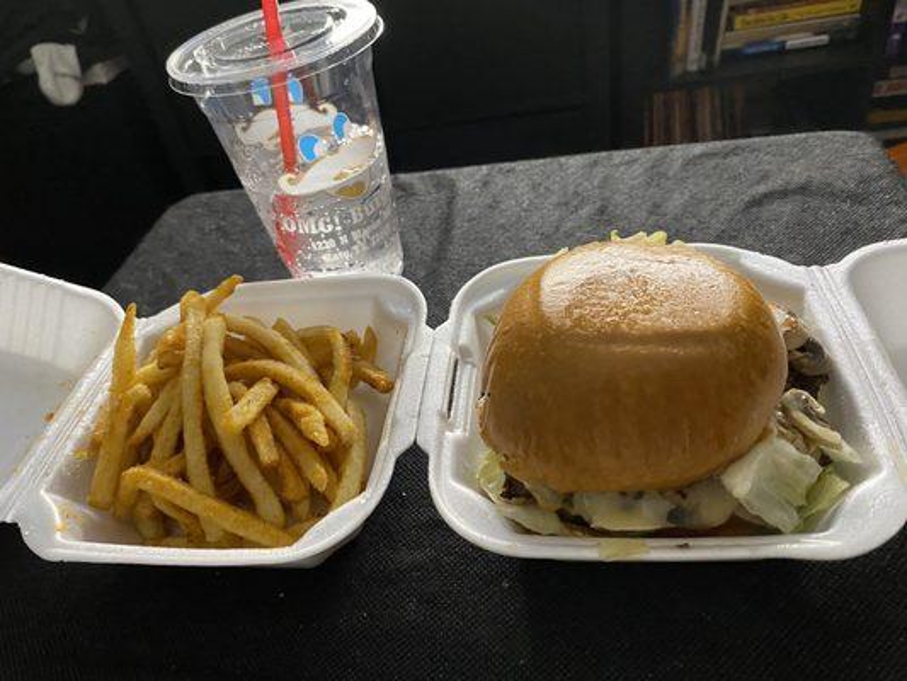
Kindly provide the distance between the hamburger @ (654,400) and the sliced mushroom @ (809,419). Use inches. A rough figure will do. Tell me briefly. About 3 inches apart.
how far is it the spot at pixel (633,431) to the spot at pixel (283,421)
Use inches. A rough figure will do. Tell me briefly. About 6 inches apart.
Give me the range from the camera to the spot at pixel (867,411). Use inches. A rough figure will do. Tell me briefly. Depth: 17 inches.
